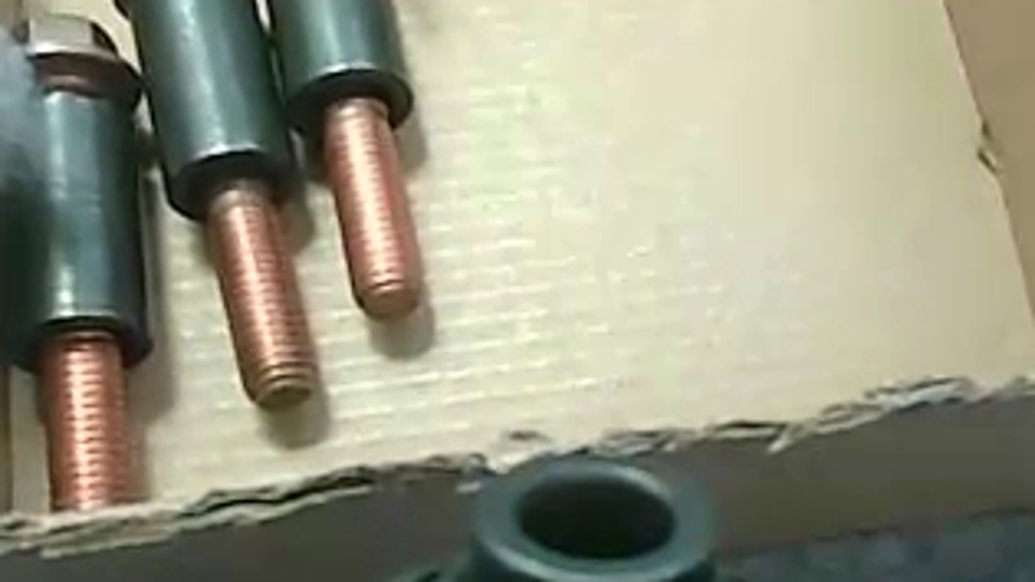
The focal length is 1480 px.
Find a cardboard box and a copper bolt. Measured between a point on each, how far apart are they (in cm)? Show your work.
Cardboard box: at (829, 205), depth ≈ 21.7 cm
Copper bolt: at (382, 254), depth ≈ 19.7 cm
Gap in the image plane ≈ 6.2 cm
Depth gap = 21.7 - 19.7 = 2.0 cm
Total distance = √(gap in the image plane² + depth gap²) = √(6.2² + 2.0²) = 6.5 cm
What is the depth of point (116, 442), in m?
0.186
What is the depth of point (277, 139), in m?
0.202
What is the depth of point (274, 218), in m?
0.201
